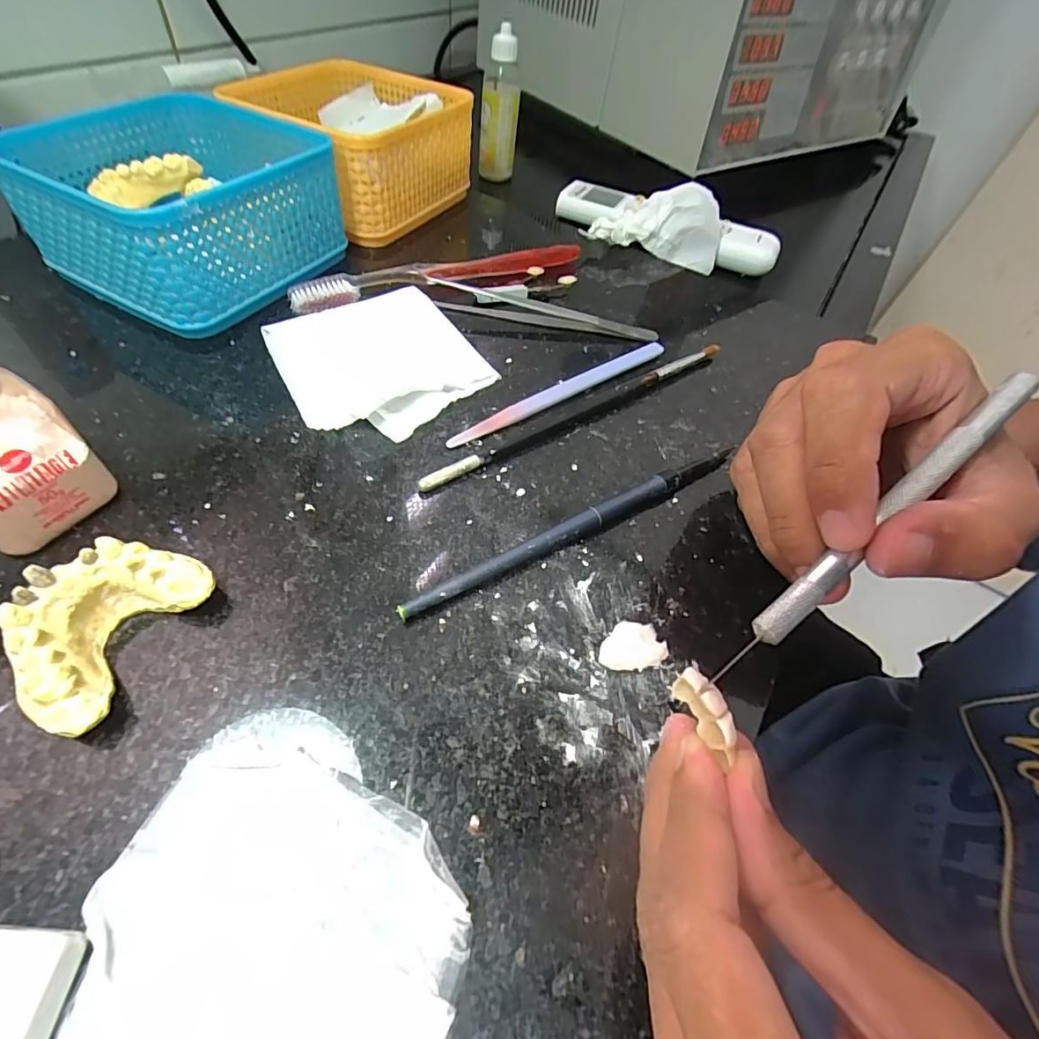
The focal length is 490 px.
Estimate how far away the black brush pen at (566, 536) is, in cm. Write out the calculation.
Opposite edges: (401, 618), (733, 451)
Real size across the line of sight ≈ 14.9 cm
Size in pixels = sqrt((733 - 401)^2 + (618 - 451)^2) = 372 px
Distance = focal length * real size / size in pixels = 490 * 14.9 / 372 = 19.6 cm
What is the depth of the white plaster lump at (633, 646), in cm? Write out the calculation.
Opposite edges: (598, 653), (669, 653)
Real size across the line of sight ≈ 2.5 cm
Size in pixels = 669 - 598 = 71 px
Distance = focal length * real size / size in pixels = 490 * 2.5 / 71 = 17.3 cm
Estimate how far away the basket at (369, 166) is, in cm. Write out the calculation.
Opposite edges: (214, 93), (473, 93)
Real size across the line of sight ≈ 18.6 cm
Size in pixels = 473 - 214 = 259 px
Distance = focal length * real size / size in pixels = 490 * 18.6 / 259 = 35.2 cm
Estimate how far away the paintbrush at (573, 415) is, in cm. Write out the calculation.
Opposite edges: (417, 491), (719, 350)
Real size across the line of sight ≈ 16.2 cm
Size in pixels = sqrt((719 - 417)^2 + (491 - 350)^2) = 333 px
Distance = focal length * real size / size in pixels = 490 * 16.2 / 333 = 23.8 cm
